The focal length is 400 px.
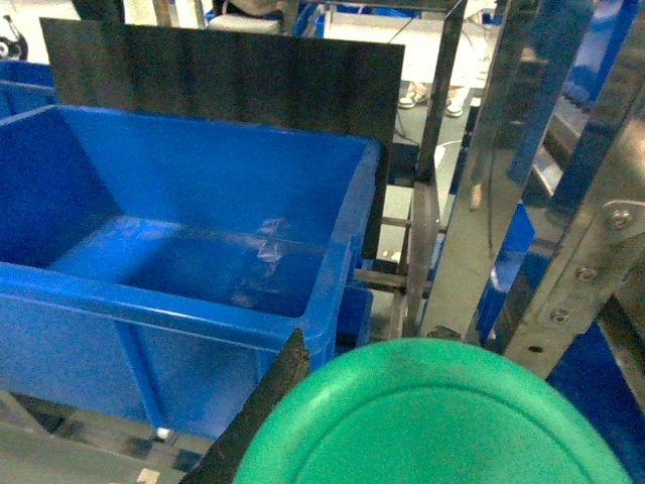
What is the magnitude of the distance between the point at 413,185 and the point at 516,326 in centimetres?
67.2

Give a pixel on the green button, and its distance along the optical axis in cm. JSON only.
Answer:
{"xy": [433, 418], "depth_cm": 9.0}

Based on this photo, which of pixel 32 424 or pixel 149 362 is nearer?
pixel 149 362

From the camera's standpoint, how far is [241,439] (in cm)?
8.4

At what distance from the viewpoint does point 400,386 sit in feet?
0.30

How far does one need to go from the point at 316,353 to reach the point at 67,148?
1.792 ft

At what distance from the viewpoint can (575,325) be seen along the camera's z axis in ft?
1.07

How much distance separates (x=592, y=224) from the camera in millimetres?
274

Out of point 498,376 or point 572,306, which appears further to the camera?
point 572,306

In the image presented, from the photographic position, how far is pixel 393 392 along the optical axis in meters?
0.09

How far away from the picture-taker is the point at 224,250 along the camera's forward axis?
0.57 metres

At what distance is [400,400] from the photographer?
0.09m

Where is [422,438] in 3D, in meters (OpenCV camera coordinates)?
(0.021, 0.042, 0.089)

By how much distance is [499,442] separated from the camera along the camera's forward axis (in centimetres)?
8.5

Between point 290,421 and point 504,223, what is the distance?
0.22m

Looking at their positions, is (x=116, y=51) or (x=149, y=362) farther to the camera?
(x=116, y=51)

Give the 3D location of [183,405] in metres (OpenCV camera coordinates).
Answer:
(-0.112, 0.122, 0.312)

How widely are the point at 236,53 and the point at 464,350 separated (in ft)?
1.62
